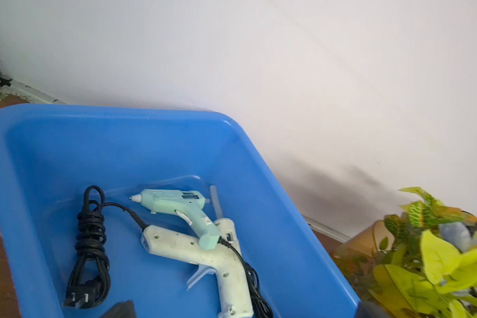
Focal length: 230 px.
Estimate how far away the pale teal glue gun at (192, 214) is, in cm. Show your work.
Actual size ≈ 11.9 cm
Opposite edges: (155, 189), (220, 233)
Apparent size = √((220 − 155)² + (233 − 189)²) = 78 px
Depth = focal length × actual size ÷ apparent size = 230 × 11.9 ÷ 78 = 35.1 cm
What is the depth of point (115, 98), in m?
0.389
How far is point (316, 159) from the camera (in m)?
0.460
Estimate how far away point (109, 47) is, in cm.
33.4
